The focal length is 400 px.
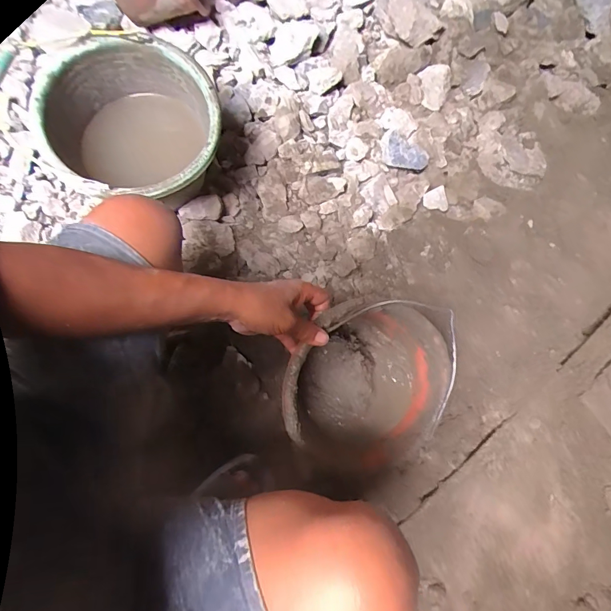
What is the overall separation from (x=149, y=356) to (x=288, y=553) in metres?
0.302

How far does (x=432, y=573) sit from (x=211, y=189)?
0.806m

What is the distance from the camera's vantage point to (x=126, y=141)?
31.99 inches

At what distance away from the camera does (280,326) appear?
475 millimetres

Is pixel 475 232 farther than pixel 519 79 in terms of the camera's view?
No

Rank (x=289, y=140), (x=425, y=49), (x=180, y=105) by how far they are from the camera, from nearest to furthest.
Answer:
(x=180, y=105), (x=289, y=140), (x=425, y=49)

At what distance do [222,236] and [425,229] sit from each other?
415 millimetres

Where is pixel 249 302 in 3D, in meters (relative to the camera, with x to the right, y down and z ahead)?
(-0.064, -0.004, 0.462)

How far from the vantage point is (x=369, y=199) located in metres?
0.849

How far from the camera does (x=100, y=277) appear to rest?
0.403 metres

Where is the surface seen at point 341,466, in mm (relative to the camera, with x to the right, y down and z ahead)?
(52, 233, 580)

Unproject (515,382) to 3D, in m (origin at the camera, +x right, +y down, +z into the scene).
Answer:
(0.367, 0.134, 0.702)

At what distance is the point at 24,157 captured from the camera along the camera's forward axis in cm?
83.5

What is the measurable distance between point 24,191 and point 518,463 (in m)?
1.065

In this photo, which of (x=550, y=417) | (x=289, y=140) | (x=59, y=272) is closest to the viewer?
(x=59, y=272)

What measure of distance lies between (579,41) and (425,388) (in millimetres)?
1174

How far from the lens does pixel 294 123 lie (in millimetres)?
897

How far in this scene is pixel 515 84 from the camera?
985 millimetres

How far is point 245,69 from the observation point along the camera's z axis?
976mm

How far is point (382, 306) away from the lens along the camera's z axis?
542mm

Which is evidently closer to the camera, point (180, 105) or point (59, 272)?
point (59, 272)

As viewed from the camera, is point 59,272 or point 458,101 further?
point 458,101

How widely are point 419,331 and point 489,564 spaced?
1.264 ft
